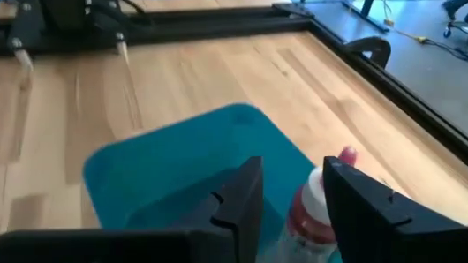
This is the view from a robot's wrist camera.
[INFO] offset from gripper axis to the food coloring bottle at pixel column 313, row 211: 1.1 centimetres right, 3.6 centimetres down
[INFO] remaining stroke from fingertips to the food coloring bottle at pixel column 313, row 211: 1.9 centimetres
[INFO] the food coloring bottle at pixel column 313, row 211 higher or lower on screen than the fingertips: lower
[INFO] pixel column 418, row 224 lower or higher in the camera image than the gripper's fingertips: lower
